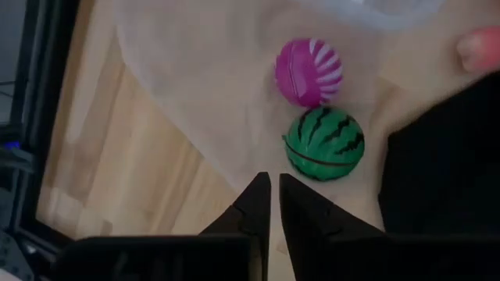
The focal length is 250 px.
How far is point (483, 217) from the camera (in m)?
0.20
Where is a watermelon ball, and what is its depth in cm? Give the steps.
Location: (323, 140)
Endpoints: (298, 171), (352, 117)
Size in the image = sqrt((352 - 298)^2 + (171 - 117)^2) = 76 px
Physical size: about 5.9 cm
Depth = focal length * physical size / size in the image = 250 * 5.9 / 76 = 19.4 cm
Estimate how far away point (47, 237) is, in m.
0.32
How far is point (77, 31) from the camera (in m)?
0.26
